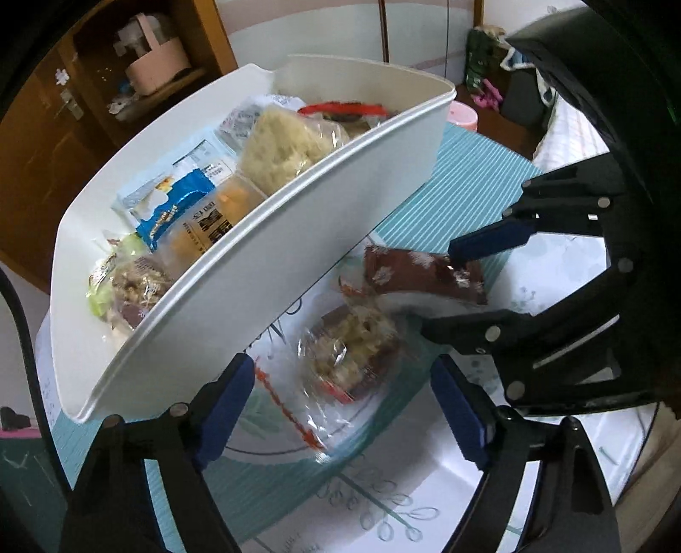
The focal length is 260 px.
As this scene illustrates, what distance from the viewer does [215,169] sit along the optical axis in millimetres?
199

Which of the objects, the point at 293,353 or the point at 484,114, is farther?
the point at 484,114

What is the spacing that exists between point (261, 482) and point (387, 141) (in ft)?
0.670

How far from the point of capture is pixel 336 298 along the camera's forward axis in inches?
6.59

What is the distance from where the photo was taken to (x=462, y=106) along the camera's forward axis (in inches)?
34.15

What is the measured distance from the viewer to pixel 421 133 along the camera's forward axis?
12.6 centimetres

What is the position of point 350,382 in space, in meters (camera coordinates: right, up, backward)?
(0.005, -0.045, -0.120)

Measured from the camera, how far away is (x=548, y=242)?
165 millimetres

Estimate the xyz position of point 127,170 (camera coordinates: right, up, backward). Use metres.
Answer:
(-0.223, 0.125, -0.188)

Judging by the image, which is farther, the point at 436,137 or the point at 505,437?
the point at 436,137

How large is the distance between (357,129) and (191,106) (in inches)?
7.50

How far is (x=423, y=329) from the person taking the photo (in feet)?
0.440

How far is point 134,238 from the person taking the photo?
6.51 inches

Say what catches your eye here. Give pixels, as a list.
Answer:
- clear-wrapped crumb-topped cake (353,353)

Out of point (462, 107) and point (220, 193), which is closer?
point (220, 193)

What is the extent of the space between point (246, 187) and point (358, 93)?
0.451 feet

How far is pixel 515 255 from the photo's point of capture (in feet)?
0.539

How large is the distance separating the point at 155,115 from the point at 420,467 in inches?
47.71
